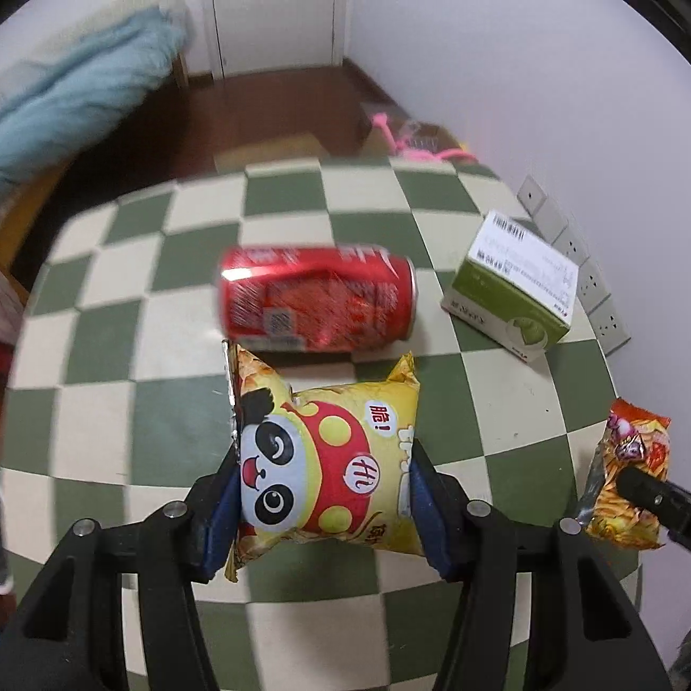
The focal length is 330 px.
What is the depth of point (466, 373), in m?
0.22
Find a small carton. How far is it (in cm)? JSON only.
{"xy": [513, 288], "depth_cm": 18.5}
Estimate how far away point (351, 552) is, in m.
0.17
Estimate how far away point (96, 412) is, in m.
0.20
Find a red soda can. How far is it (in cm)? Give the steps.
Pixel: (342, 298)
Opposite edges: (218, 298), (416, 298)
Apparent span = 416 - 218 = 198 px
Physical span ≈ 11.3 cm
Depth = focal length * physical span / apparent span = 330 * 11.3 / 198 = 18.8 cm
